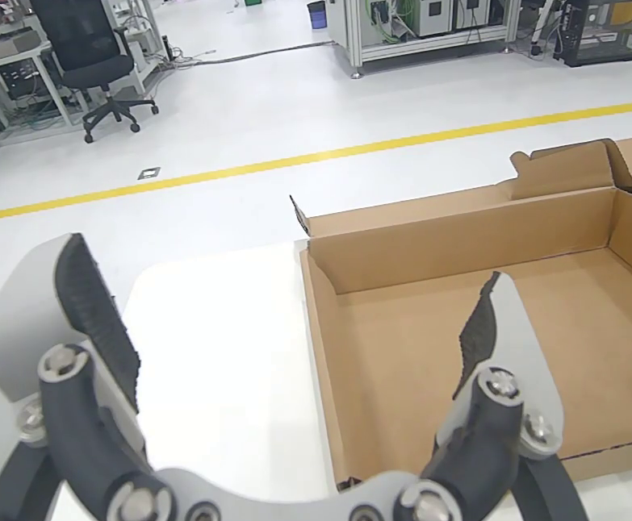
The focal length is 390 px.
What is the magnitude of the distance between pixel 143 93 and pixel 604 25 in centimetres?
340.2

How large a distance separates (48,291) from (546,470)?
0.11 metres

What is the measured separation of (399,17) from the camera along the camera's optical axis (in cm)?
283.9

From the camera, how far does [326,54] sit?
334.2 centimetres

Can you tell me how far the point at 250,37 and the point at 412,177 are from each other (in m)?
3.27

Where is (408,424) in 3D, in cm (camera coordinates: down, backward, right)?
(12.5, -29.9, 7.0)

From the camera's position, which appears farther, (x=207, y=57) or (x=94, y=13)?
(x=207, y=57)

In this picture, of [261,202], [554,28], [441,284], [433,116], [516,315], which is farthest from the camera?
[554,28]

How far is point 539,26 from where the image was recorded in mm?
2732

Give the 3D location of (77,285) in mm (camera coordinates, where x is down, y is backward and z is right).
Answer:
(6, -91, -60)

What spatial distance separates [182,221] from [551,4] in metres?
2.89

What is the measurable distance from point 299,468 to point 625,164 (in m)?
0.42

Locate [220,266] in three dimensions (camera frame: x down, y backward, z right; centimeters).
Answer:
(0.8, -47.4, -11.8)

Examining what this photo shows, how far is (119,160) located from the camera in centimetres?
240.9

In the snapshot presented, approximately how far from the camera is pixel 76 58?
8.468 ft

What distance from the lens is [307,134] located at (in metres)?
2.32

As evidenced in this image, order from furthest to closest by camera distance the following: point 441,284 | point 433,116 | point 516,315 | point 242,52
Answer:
point 242,52 > point 433,116 > point 441,284 > point 516,315

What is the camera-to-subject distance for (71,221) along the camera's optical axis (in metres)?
1.95

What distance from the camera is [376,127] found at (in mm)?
2261

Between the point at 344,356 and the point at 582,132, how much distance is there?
7.242ft

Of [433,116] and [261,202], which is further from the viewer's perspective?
[433,116]

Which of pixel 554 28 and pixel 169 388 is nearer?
pixel 169 388

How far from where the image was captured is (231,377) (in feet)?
1.17
